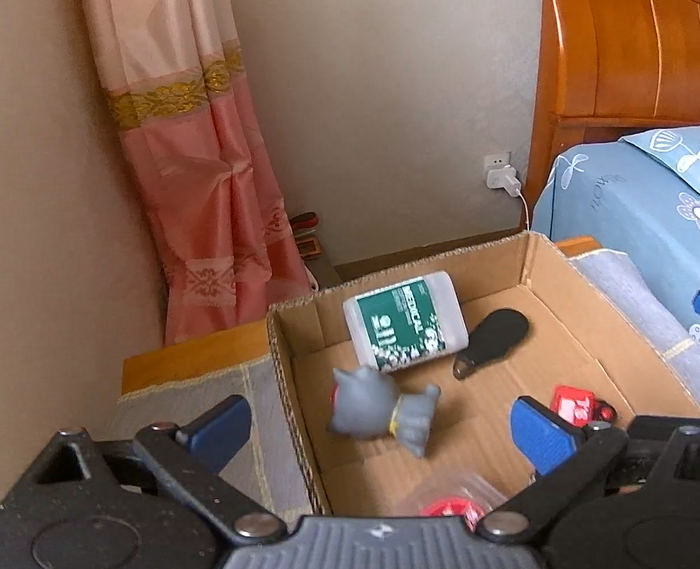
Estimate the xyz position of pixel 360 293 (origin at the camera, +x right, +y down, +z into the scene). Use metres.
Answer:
(0.009, 0.007, 0.339)

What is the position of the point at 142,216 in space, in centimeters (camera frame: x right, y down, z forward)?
(-37.5, -12.5, 69.1)

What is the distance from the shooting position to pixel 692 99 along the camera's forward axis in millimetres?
856

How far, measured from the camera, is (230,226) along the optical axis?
683mm

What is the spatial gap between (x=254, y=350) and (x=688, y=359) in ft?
1.391

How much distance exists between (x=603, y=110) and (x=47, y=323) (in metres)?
1.141

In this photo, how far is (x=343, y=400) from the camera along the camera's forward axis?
0.273 meters

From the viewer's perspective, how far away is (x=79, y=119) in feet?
1.522

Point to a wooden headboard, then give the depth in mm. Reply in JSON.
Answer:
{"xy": [665, 38], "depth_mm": 756}

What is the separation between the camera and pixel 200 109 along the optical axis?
1.789ft

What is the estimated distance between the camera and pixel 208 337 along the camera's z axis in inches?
15.80

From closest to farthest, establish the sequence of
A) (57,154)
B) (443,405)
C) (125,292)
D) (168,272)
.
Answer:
(443,405), (57,154), (125,292), (168,272)

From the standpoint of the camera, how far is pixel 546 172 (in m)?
0.960

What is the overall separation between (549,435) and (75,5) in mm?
713

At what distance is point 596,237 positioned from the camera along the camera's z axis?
80.7 cm

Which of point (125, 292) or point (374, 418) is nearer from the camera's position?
point (374, 418)

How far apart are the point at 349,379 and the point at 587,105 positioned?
0.929m

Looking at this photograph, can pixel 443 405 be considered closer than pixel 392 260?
Yes
